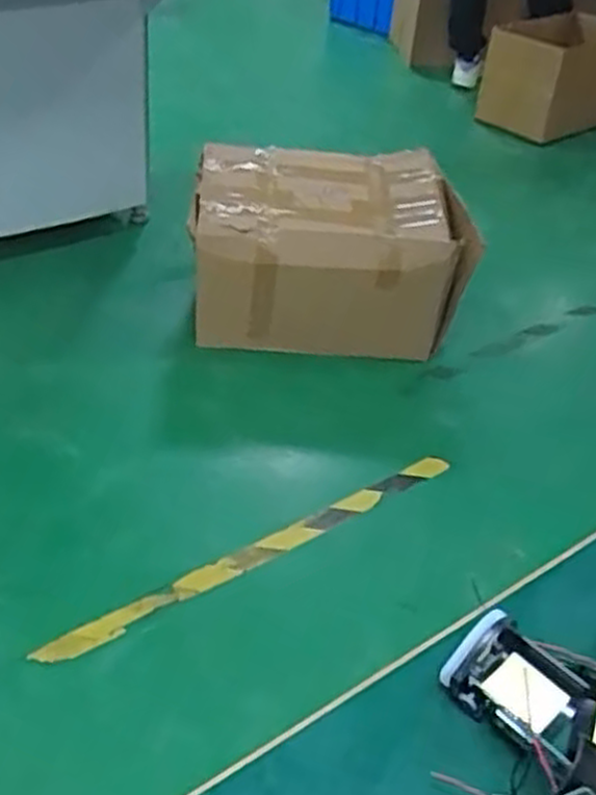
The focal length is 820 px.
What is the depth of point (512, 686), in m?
0.292
